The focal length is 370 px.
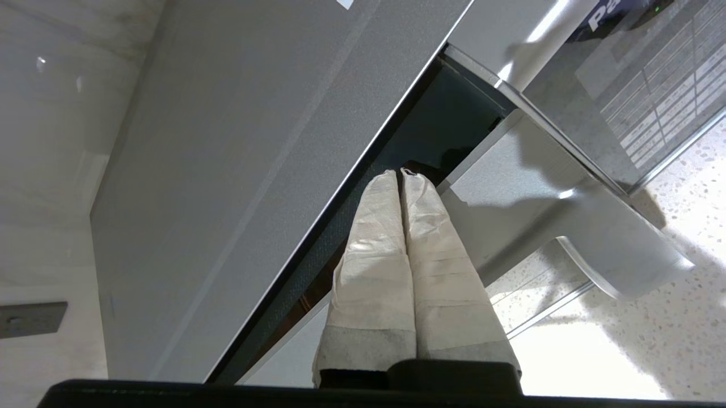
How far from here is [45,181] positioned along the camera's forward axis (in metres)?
0.45

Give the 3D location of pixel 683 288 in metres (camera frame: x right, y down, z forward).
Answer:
(0.249, 0.065, 0.281)

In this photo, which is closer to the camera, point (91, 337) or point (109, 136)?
point (109, 136)

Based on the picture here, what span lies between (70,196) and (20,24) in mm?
226

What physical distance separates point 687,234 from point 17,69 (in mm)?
618

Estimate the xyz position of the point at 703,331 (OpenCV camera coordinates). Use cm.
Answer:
(25.6, 9.5, 27.3)

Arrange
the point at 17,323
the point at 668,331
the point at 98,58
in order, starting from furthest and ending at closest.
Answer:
1. the point at 17,323
2. the point at 98,58
3. the point at 668,331

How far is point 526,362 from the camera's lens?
35.3cm

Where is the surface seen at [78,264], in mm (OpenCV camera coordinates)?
(-453, 93, 574)

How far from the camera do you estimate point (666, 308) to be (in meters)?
0.29

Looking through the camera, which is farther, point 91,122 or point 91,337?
point 91,337

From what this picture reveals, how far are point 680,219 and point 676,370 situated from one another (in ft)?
0.39

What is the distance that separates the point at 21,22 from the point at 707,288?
24.53 inches

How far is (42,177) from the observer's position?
0.45m

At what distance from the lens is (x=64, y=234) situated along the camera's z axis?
0.52 m

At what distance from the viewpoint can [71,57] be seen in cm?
37.3

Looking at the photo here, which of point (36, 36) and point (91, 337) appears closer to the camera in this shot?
point (36, 36)

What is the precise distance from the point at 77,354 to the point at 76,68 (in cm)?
64.2

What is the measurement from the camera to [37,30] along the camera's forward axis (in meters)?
0.34

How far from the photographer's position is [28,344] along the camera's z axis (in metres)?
0.65

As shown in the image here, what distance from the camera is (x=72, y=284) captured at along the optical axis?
0.60 m

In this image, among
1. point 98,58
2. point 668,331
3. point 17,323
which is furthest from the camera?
point 17,323

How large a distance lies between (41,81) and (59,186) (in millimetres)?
149
